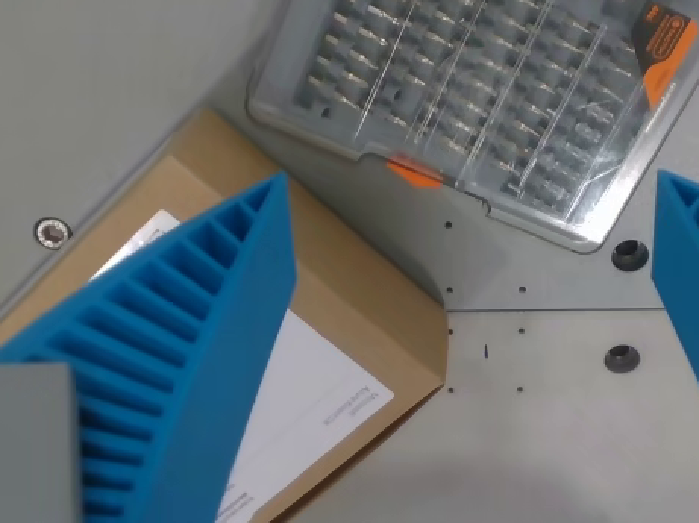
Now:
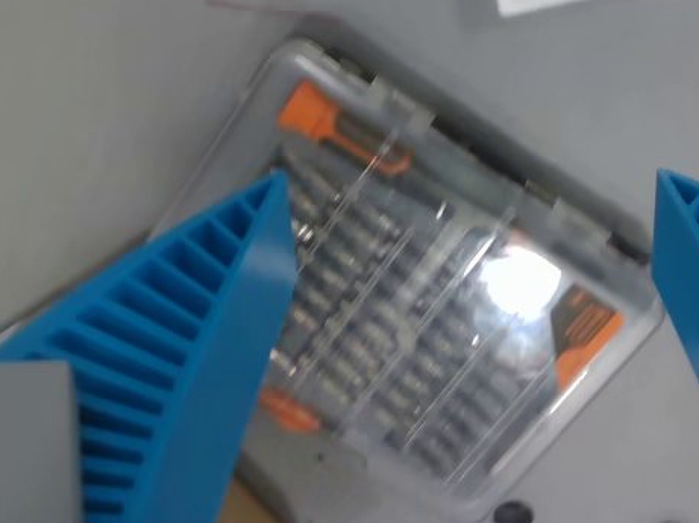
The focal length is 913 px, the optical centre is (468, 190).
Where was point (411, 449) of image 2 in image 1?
[527, 190]
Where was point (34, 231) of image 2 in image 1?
[174, 48]
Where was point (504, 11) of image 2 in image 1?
out of view
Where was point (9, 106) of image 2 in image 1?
out of view
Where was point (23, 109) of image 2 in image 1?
out of view
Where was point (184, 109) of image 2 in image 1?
out of view
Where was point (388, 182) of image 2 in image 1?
out of view
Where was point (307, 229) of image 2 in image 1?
out of view
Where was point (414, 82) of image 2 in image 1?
out of view
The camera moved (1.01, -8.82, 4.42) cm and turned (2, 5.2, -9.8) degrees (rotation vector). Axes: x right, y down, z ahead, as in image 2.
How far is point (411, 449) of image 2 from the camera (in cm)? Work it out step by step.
Same point in image 1: (527, 190)
Lens distortion: small
Corrected for the turn = (527, 190) rotated by (-2, -5.2, 9.8) degrees = (441, 225)
Shift in y = 225 - 449 = -224 px
Pixels from centre = 225 - 190 = 35 px
Depth = (focal length * move down - pixels from centre * move ahead) / shift = (913 * (-8.82) - 35 * 4.42) / (-224) = (-8052.66 - 154.7) / (-224) = -8207.36 / (-224) = 36.6 cm
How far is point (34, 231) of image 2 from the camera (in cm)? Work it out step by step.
Same point in image 1: (174, 48)
Lens distortion: small
Corrected for the turn = (174, 48) rotated by (-2, -5.2, 9.8) degrees = (109, 20)
Shift in y = 20 - 231 = -211 px
Pixels from centre = 20 - 190 = -170 px
Depth = (focal length * move down - pixels from centre * move ahead) / shift = (913 * (-8.82) - (-170) * 4.42) / (-211) = (-8052.66 - (-751.4)) / (-211) = -7301.26 / (-211) = 34.6 cm
